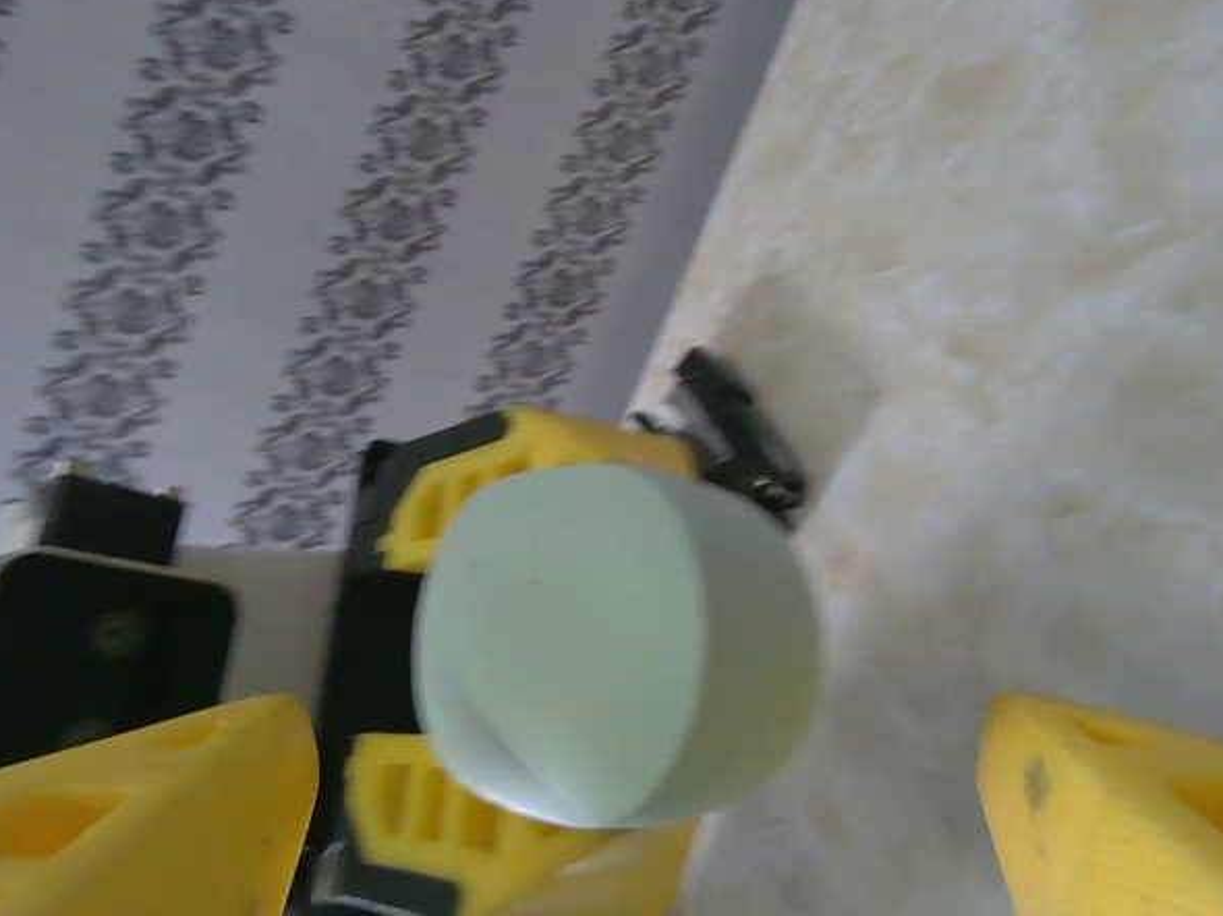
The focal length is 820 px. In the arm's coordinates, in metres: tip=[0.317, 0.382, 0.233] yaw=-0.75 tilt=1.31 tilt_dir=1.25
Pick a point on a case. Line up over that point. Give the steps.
Case: at (602, 645)
Going straight down, the gripper lands at: (648, 735)
Offset right in the image ≈ 0.008 m (measured in the arm's xy plane; from this camera angle, the point appears left of the landing spot)
Offset up in the image ≈ 0.006 m
Image right, in the arm's axes = (cos(yaw), sin(yaw)) = (cos(-0.75), sin(-0.75)) = (0.732, -0.682)
Image up, in the arm's axes = (-sin(yaw), cos(yaw)) = (0.682, 0.732)
Move = offset right × image right + offset up × image up = 0.008 × (0.732, -0.682) + 0.006 × (0.682, 0.732) = (0.010, -0.001) m
Goal = tip + move = (0.317, 0.382) + (0.010, -0.001) = (0.327, 0.381) m
Length of the move = √(0.010² + (-0.001)²) = 0.010 m
Lined up before moving (within 0.02 m)? 0.010 < 0.02, so yes
